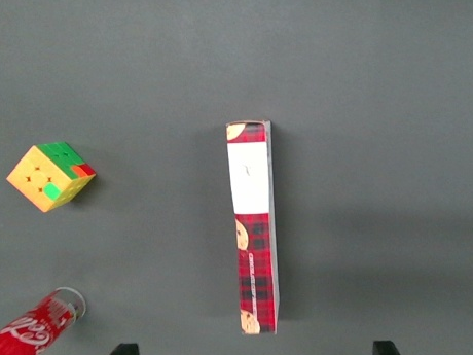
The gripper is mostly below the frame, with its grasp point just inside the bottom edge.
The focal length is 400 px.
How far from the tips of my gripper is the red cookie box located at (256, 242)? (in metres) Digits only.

0.265

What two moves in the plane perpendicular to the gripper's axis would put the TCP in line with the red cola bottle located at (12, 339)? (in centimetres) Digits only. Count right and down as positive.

[-29.2, 13.4]

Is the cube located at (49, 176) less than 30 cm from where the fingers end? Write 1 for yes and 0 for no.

0

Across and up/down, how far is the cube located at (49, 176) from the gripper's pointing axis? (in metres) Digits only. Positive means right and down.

[-0.255, -0.047]

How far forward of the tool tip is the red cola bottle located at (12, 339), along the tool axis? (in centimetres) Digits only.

26.8

